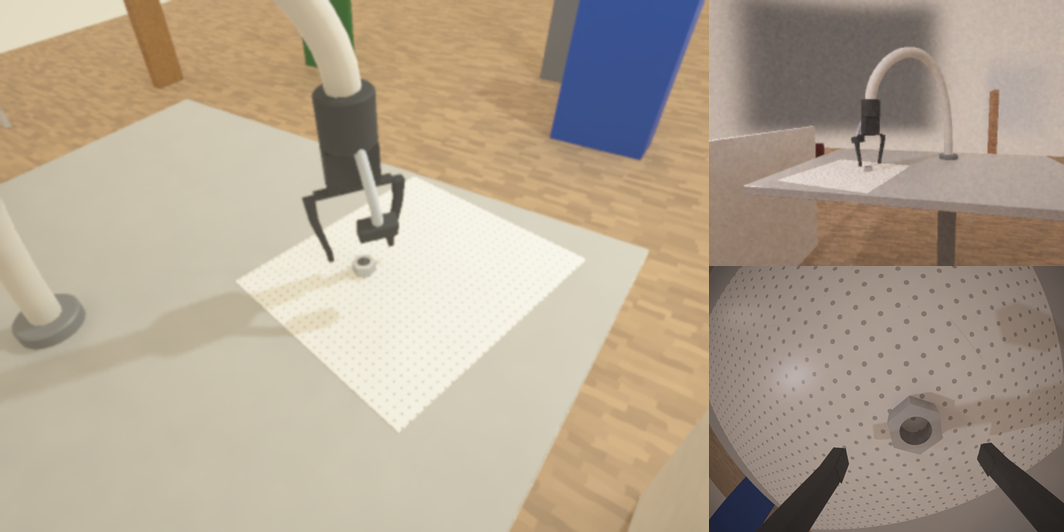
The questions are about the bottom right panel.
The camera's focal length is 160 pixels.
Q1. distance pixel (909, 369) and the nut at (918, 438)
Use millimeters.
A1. 46 millimeters or so.

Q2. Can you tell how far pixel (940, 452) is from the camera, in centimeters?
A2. I'd estimate 12.0 centimeters.

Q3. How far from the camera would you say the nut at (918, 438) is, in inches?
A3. 4.2 inches from the camera.

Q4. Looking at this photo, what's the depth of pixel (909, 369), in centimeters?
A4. Around 10.3 centimeters.

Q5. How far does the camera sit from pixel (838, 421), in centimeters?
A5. Somewhere near 11.9 centimeters.

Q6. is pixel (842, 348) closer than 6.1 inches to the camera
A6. Yes.

